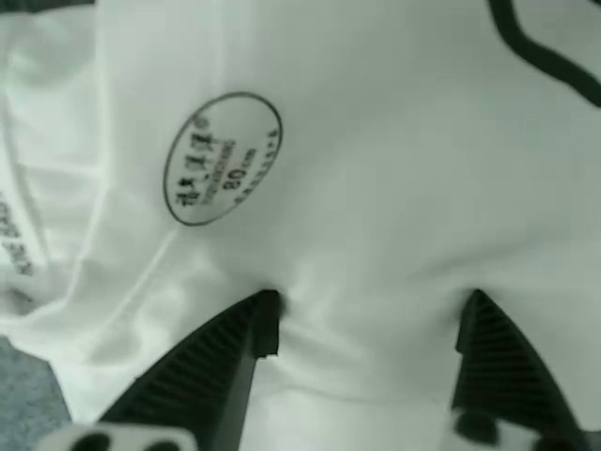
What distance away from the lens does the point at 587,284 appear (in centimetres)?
12.1

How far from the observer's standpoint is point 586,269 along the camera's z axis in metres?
0.119

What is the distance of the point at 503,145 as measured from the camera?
0.339ft

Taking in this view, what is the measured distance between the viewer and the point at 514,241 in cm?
11.1

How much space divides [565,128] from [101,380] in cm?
14.7

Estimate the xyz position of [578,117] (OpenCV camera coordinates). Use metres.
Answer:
(0.065, -0.025, 0.099)

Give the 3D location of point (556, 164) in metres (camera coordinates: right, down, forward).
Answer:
(0.064, -0.015, 0.105)

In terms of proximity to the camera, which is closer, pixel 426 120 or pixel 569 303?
pixel 426 120

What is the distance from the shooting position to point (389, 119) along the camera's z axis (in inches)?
3.85

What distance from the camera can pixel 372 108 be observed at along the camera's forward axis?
3.89 inches

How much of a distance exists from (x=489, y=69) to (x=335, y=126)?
3.6 centimetres

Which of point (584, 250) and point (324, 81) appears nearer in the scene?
point (324, 81)

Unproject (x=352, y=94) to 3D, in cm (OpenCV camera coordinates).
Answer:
(1.2, -3.0, 9.7)

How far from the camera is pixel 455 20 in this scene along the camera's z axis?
9.0cm

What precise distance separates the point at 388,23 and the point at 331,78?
0.016 meters

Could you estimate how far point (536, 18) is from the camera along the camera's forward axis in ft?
0.291

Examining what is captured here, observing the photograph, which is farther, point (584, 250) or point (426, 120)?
point (584, 250)

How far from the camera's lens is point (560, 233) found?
11.6 centimetres

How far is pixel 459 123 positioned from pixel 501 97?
1.1 cm
